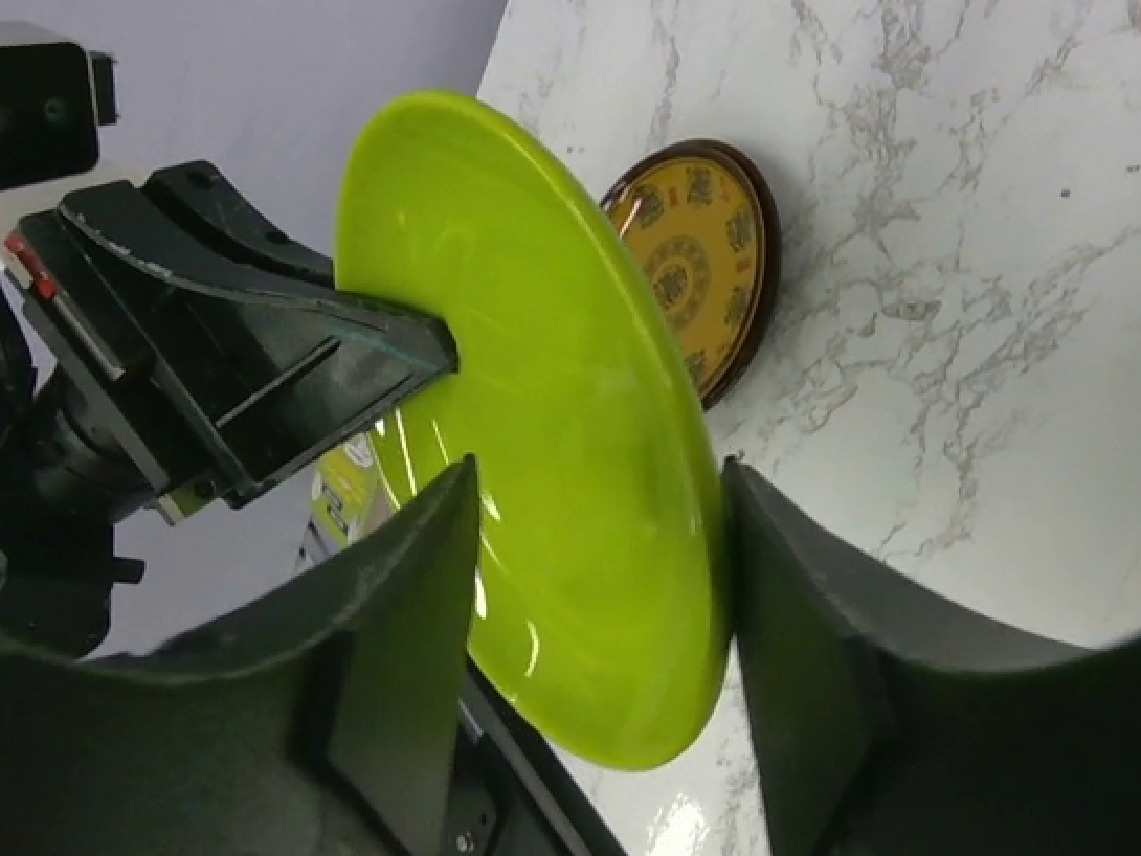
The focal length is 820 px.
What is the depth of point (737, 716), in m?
0.371
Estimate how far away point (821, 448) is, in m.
0.362
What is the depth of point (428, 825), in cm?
10.2
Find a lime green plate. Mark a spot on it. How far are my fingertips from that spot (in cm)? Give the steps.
Where the fingertips would meet: pixel (601, 480), depth ≈ 14.9 cm
Lime green plate: pixel (463, 227), depth ≈ 18.6 cm
Forward = object depth - fingertip depth = 18.6 - 14.9 = 3.7 cm
Right of the fingertips ≈ -3.2 cm
Down from the fingertips ≈ -5.2 cm
Total distance = √(forward² + right² + down²) = √(3.7² + (-3.2)² + (-5.2)²) = 7.1 cm
